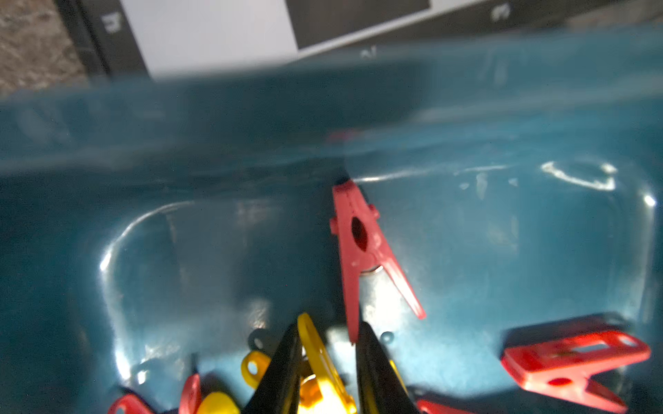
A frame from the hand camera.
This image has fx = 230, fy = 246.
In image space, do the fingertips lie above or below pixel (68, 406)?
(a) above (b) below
a
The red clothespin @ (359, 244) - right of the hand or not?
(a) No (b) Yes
b
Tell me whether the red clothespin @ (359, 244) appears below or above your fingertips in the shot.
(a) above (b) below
a
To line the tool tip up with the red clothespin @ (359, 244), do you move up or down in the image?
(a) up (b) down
a
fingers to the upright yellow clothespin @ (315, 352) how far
0.010 m
